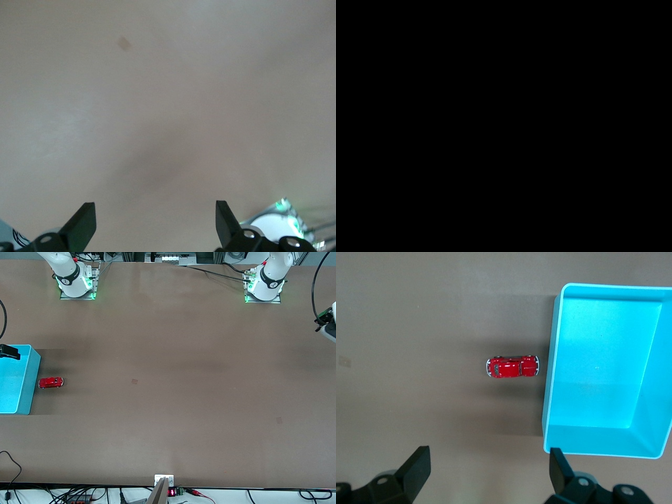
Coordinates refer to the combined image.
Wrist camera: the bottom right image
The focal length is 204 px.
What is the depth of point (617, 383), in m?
0.471
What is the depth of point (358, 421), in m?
0.523
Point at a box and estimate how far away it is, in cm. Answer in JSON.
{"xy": [598, 384], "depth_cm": 47.3}
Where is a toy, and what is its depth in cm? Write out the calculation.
Location: (512, 367)
Edges: (486, 367), (539, 366)
Apparent size = sqrt((539 - 486)^2 + (367 - 366)^2) = 53 px
True size: about 11.8 cm
Distance from the camera = focal length * true size / apparent size = 204 * 11.8 / 53 = 45.4 cm
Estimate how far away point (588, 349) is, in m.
0.451
